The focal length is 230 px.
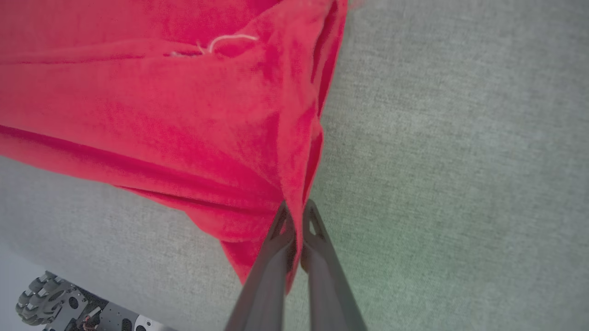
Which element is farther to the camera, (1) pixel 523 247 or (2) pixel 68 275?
(2) pixel 68 275

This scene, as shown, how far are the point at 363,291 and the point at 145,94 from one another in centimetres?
15.2

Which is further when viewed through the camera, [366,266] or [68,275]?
[68,275]

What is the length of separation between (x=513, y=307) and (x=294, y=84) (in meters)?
0.151

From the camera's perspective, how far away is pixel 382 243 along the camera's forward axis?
11.2 centimetres

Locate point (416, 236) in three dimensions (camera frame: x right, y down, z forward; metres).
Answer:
(0.059, 0.035, 0.109)

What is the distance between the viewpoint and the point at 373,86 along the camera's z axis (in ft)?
0.346

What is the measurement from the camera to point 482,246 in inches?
4.12

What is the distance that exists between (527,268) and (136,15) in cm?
23.1

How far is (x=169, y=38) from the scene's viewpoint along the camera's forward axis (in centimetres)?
11.2

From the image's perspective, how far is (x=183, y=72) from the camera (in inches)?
4.28

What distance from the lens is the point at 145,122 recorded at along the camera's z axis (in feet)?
0.388

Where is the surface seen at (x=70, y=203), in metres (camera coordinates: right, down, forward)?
(-0.150, 0.027, 0.146)

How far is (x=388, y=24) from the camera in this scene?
0.103 meters

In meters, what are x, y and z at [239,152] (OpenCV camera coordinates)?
(-0.026, -0.005, 0.110)

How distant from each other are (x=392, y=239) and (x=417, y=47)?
0.091 meters

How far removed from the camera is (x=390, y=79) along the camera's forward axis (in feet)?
0.342

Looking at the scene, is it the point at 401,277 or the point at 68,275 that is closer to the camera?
the point at 401,277

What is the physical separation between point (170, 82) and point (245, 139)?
0.047 metres

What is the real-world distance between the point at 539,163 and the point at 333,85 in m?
0.099

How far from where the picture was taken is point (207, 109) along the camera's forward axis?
11.0 centimetres
